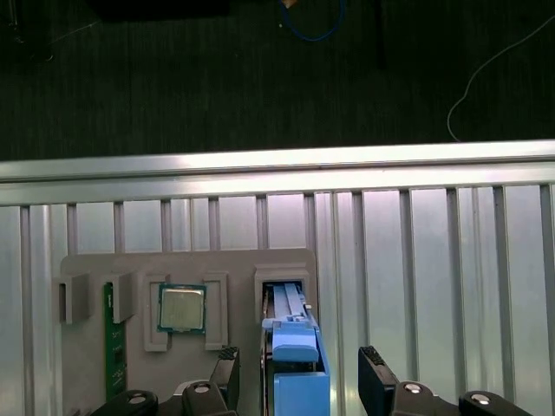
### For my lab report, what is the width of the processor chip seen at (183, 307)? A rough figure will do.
0.04 m

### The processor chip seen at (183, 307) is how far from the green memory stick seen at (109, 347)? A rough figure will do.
0.06 m

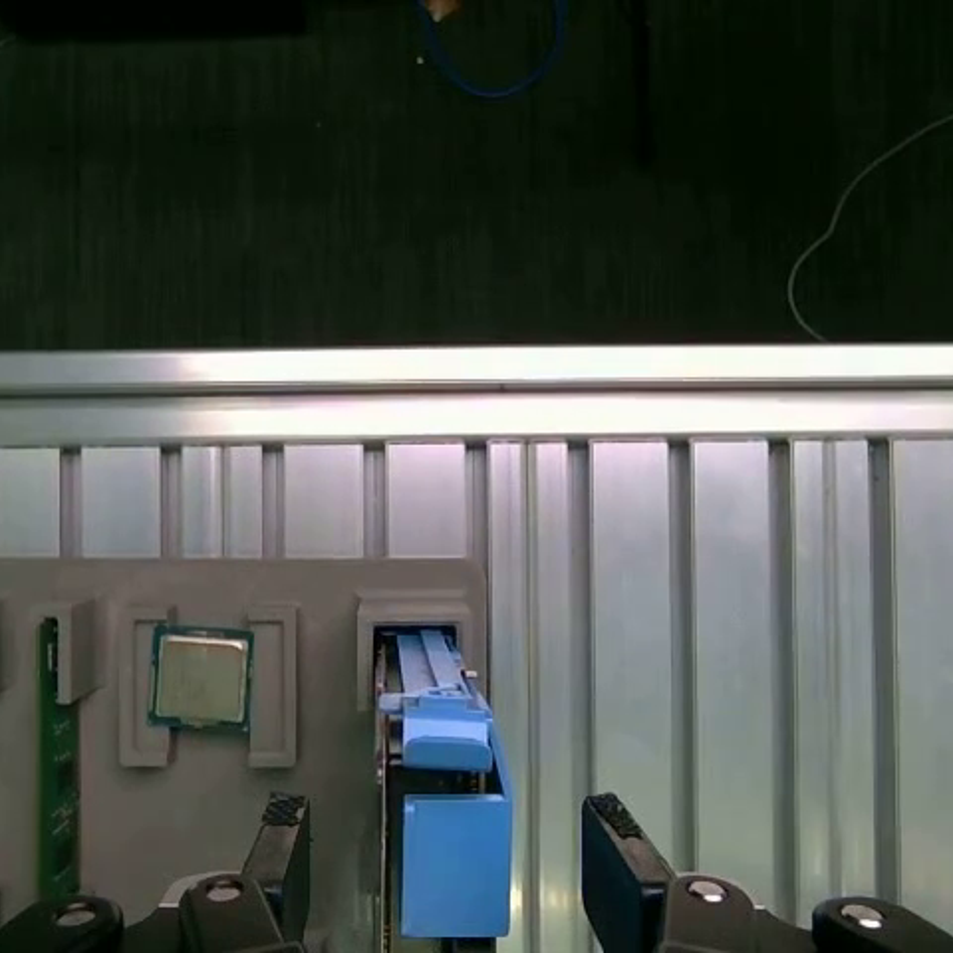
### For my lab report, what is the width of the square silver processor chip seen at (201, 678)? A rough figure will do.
0.04 m

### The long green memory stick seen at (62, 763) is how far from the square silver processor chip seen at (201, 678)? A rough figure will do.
0.06 m

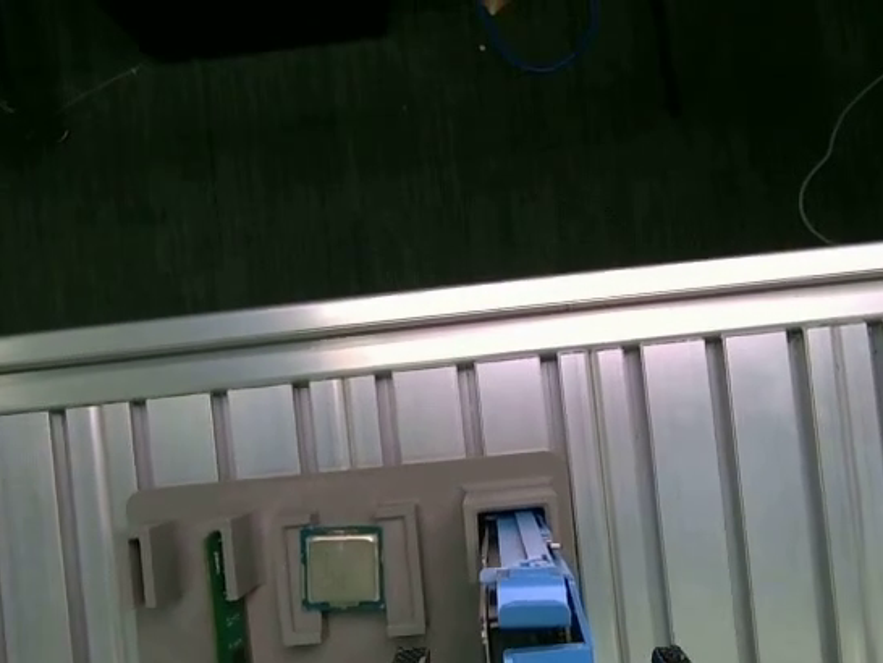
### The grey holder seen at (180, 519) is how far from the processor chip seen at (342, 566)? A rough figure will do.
0.08 m

